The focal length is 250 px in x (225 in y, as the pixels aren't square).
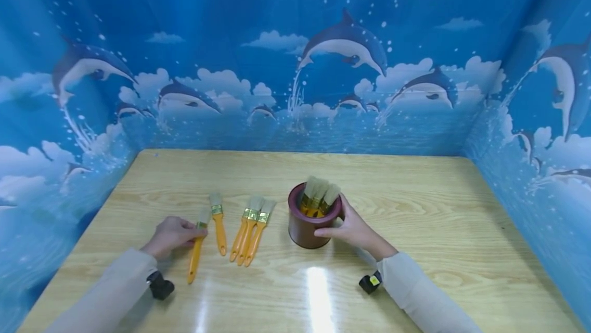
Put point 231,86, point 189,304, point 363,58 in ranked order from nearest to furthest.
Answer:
point 189,304
point 363,58
point 231,86

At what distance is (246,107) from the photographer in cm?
63.8

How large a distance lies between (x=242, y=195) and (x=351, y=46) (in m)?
0.453

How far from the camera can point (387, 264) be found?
41.8cm

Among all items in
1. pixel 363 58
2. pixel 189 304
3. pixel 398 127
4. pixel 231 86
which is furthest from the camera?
pixel 398 127

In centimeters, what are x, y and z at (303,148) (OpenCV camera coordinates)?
(2.3, -6.0, 73.1)

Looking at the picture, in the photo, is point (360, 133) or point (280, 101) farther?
point (360, 133)

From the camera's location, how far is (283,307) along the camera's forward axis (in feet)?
1.506

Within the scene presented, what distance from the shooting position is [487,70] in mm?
542

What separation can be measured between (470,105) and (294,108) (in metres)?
0.437

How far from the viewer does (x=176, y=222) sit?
1.659ft

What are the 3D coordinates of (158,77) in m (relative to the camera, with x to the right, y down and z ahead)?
(-0.317, -0.229, 0.570)

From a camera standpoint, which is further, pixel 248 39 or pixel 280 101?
pixel 280 101

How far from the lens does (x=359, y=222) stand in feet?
1.533

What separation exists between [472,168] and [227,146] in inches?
28.58

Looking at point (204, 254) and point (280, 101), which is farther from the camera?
point (280, 101)

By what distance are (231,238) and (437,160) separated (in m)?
0.622

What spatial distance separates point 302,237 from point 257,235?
0.346ft

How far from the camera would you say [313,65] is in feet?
1.750

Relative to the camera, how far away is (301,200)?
0.493 m

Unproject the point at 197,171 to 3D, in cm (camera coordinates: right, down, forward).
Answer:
(-27.8, 1.4, 70.2)

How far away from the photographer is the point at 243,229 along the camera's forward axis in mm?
565

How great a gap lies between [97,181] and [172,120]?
9.24 inches
